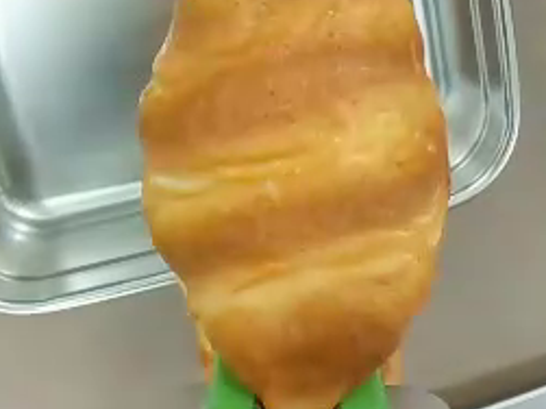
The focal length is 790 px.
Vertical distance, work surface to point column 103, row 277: 2.1 inches.
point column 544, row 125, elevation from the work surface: 0.0 inches.
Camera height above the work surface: 10.6 inches.
